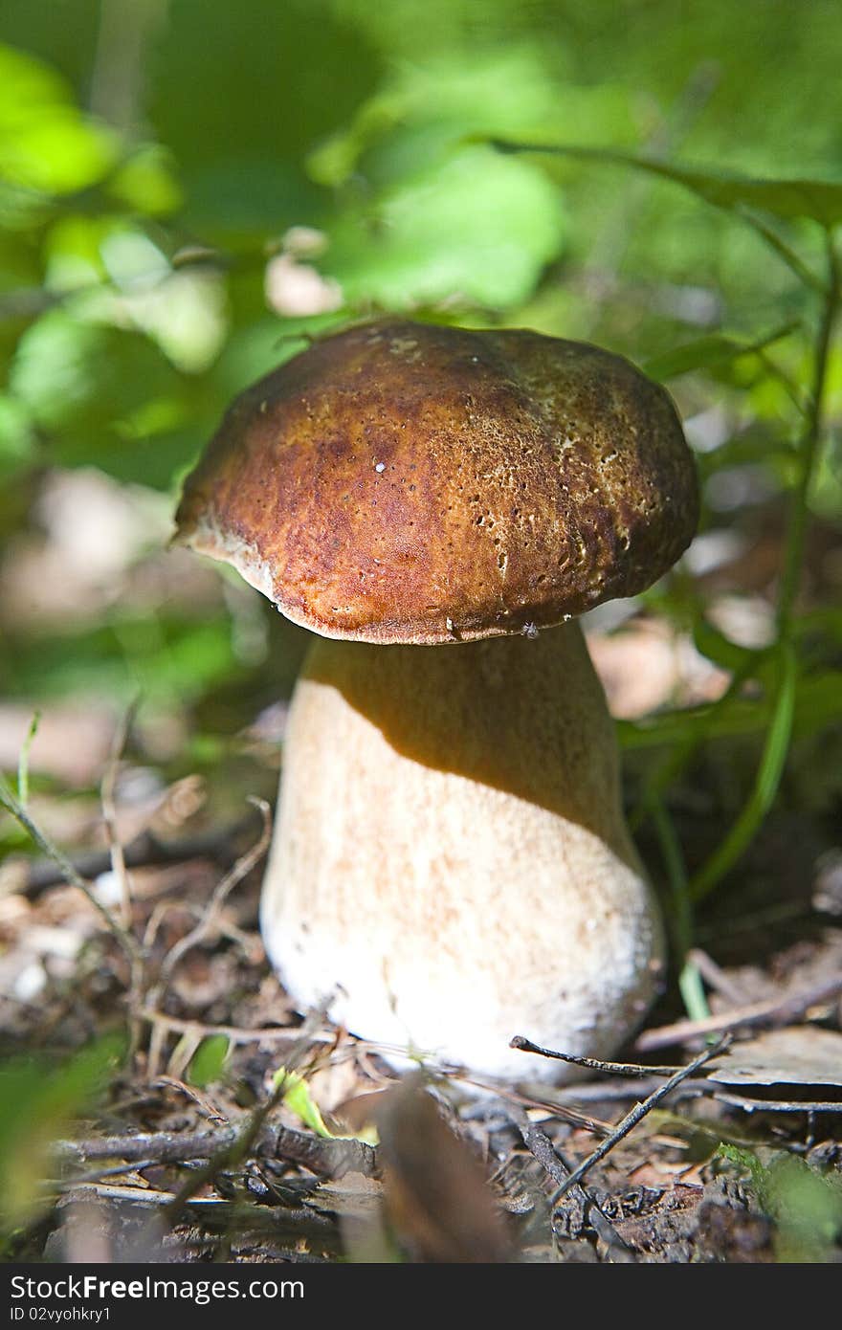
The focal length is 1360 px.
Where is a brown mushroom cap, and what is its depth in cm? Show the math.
Location: (443, 483)
Opposite edges: (184, 495), (695, 475)
Apparent span = √((695 - 184)² + (495 - 475)²) = 511 px
Physical span ≈ 8.1 cm
Distance from the camera = focal length × physical span / apparent span = 1360 × 8.1 / 511 = 21.6 cm
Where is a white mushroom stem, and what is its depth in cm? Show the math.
Location: (462, 854)
Opposite edges: (386, 647), (545, 1077)
Apparent span = √((545 - 386)² + (1077 - 647)²) = 458 px
Physical span ≈ 8.3 cm
Distance from the camera = focal length × physical span / apparent span = 1360 × 8.3 / 458 = 24.6 cm
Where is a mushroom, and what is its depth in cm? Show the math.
Location: (474, 723)
Opposite edges: (426, 324), (479, 1070)
Apparent span = √((479 - 426)² + (1070 - 324)²) = 748 px
Physical span ≈ 13.3 cm
Distance from the camera = focal length × physical span / apparent span = 1360 × 13.3 / 748 = 24.2 cm
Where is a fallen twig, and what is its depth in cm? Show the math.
Location: (222, 1140)
Opposite edges: (57, 1145), (374, 1151)
Apparent span = √((374 - 57)² + (1151 - 1145)²) = 317 px
Physical span ≈ 4.9 cm
Distance from the camera = focal length × physical span / apparent span = 1360 × 4.9 / 317 = 21.0 cm
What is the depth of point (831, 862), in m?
0.298
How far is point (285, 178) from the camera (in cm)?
33.9
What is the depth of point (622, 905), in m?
0.254
